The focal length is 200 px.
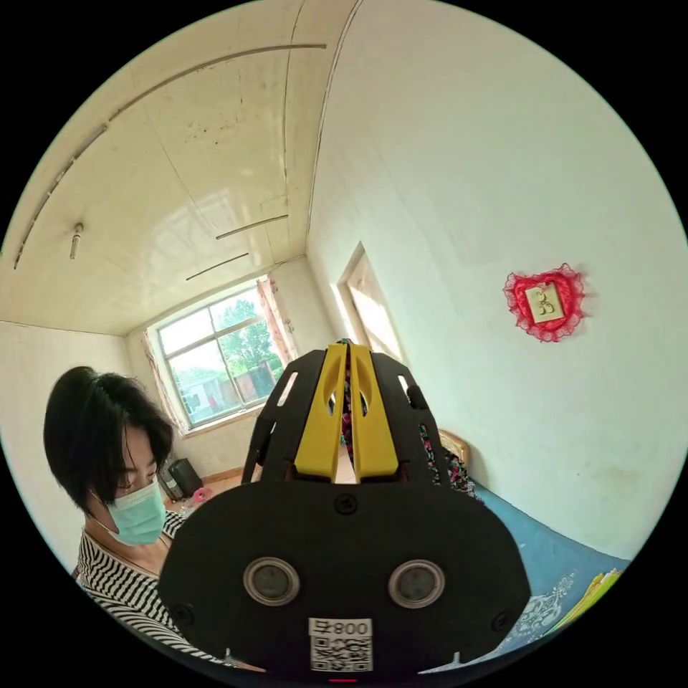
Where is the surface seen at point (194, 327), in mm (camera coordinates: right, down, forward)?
(-2866, -423, 3166)

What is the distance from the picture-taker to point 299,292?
334.6 centimetres

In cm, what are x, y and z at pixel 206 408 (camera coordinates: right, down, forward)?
(-262.1, 108.3, 316.8)

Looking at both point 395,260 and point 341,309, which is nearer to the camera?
point 395,260

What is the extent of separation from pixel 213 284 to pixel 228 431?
2.63 m

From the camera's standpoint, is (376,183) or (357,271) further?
(357,271)

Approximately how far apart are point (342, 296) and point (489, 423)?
6.969 ft

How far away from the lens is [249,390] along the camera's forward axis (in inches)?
131.12

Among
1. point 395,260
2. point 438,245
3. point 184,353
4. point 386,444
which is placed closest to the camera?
point 386,444

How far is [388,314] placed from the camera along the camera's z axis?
166.6 centimetres

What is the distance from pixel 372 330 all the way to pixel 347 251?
86.5cm

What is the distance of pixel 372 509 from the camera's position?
0.04m

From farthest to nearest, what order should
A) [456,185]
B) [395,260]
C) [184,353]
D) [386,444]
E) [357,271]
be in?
[184,353], [357,271], [395,260], [456,185], [386,444]

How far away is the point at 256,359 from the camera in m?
3.37

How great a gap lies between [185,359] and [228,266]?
1.94 meters

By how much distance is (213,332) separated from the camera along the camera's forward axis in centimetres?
323.9

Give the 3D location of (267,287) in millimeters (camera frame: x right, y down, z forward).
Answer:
(-1366, -1097, 3250)

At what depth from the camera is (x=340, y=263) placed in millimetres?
2128

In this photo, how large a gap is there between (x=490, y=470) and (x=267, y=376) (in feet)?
11.08

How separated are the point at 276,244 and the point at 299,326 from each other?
1.39 m

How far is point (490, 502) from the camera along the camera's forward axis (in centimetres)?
78.9

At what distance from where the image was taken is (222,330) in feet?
10.75
